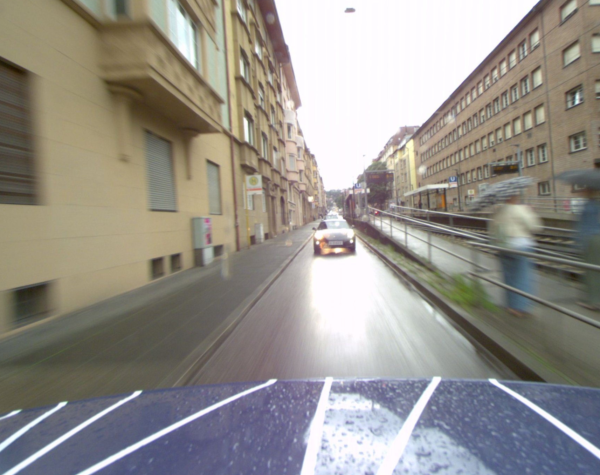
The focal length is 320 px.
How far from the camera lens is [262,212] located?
19801 millimetres

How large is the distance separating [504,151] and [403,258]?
30.5 m

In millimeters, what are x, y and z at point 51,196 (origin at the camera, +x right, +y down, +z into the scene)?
(-3805, -651, 5325)

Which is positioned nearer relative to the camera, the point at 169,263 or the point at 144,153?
the point at 144,153

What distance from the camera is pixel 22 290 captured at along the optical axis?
483cm

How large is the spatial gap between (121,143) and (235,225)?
7.63 m

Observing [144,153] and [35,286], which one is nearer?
[35,286]

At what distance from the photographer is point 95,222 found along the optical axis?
6.22 meters

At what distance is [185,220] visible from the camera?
9.70 meters

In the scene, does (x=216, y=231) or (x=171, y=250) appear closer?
(x=171, y=250)

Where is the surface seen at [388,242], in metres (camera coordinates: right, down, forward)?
(3.43, 0.19, 11.90)

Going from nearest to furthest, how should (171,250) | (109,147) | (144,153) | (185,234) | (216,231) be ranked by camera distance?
(109,147) → (144,153) → (171,250) → (185,234) → (216,231)

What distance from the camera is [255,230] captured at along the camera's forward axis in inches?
701

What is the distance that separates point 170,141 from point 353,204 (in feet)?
85.6

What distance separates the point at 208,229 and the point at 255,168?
7.29 meters

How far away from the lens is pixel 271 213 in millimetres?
21747

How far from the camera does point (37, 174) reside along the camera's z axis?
5095mm

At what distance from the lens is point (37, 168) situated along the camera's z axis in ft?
16.7

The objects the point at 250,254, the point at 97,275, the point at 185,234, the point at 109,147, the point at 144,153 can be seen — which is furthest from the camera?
the point at 250,254

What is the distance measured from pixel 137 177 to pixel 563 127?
1170 inches

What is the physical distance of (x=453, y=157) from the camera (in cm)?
4603

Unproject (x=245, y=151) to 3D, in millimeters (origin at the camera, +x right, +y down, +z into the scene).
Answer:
(-2550, -4186, 15572)

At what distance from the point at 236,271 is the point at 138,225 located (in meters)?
3.14
